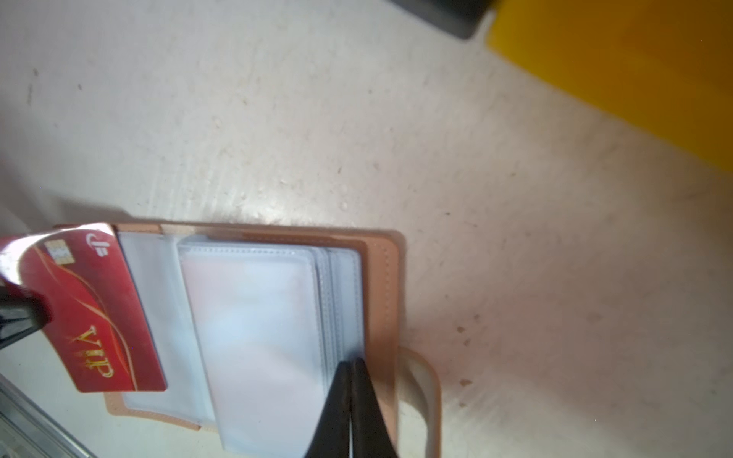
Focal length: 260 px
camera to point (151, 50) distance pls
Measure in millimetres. Point (151, 50) sits 90 mm from the camera.
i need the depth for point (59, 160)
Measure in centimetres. The distance from the camera to point (59, 160) is 11.7 cm.
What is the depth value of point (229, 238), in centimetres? The estimated depth of point (229, 238) from the camera is 10.1 cm.
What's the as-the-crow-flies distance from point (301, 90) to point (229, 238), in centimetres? Between point (301, 90) and point (229, 238), the distance is 5.9 cm.
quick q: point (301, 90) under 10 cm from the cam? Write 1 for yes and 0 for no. 1
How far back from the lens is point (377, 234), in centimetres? The distance from the camera to point (377, 234) is 8.7 cm.
